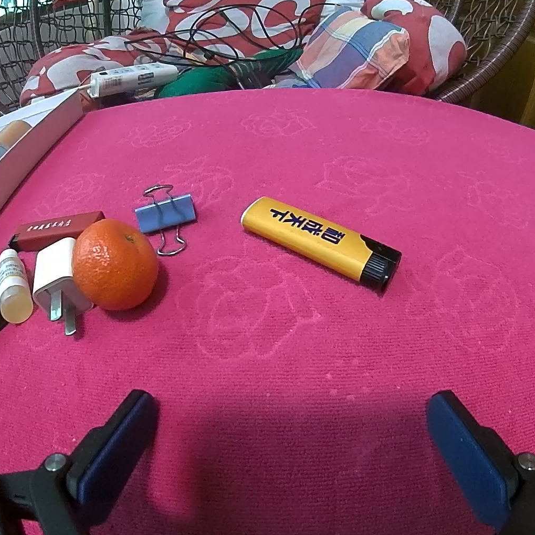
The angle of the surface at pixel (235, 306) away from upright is 90°.
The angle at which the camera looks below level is 49°.
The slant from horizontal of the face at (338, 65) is 50°.
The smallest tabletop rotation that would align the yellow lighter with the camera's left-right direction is 35°.
